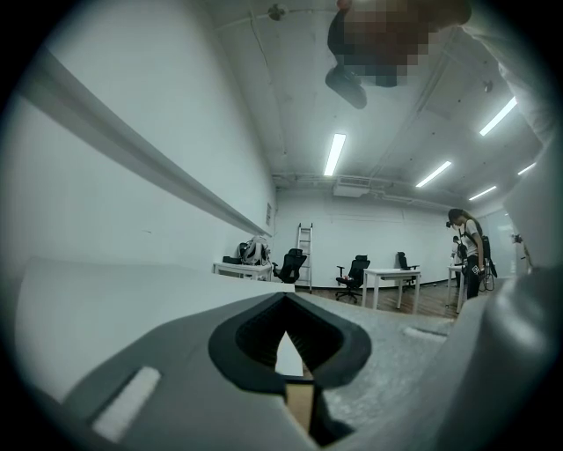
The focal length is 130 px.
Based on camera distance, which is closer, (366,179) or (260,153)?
(260,153)

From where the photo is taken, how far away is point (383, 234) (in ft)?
10.893

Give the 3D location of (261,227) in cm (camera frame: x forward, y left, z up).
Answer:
(269.7, 40.6, -3.8)

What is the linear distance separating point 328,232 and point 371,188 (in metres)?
1.694

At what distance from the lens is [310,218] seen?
3.689 m

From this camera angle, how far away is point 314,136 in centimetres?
232.3

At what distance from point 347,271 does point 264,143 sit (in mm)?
3645

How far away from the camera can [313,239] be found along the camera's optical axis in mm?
3522

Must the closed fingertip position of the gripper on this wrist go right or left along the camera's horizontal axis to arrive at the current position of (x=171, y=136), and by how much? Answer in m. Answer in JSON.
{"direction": "left", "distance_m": 0.746}

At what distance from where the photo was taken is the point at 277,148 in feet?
8.249

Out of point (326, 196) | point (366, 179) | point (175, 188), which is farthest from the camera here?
point (326, 196)

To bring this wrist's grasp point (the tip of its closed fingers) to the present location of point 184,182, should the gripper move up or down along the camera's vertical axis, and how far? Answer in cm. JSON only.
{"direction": "up", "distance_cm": 42.5}

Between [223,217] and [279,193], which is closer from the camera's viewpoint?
[223,217]

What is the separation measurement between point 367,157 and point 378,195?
122.0 cm

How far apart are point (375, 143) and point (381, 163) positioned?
651mm

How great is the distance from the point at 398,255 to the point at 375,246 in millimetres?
809

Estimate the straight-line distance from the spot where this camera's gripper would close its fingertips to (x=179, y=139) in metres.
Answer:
1.159

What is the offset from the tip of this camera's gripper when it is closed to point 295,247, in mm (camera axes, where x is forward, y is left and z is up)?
(3409, -357, -518)

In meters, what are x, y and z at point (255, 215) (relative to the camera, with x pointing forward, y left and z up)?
(2.341, 0.465, 0.188)

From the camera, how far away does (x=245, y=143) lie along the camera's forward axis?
5.821 ft

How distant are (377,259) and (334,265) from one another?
1.302m

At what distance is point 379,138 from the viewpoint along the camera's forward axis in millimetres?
2035

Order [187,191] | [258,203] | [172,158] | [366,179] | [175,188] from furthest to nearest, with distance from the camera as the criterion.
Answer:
1. [366,179]
2. [258,203]
3. [187,191]
4. [175,188]
5. [172,158]

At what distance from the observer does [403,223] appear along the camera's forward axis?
3.307 m

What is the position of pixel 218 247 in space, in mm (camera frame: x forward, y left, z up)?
(1515, 764, -258)

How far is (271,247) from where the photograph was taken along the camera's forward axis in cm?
348.7

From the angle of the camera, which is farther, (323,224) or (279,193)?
(279,193)
